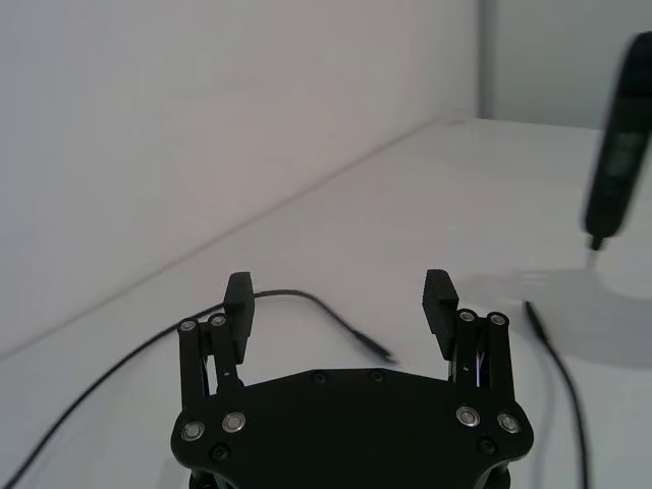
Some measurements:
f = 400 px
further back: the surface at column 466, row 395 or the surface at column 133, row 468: The surface at column 133, row 468.
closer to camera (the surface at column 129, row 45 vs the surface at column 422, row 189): The surface at column 129, row 45.
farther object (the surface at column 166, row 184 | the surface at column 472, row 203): The surface at column 472, row 203.
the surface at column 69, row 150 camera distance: 332 mm.
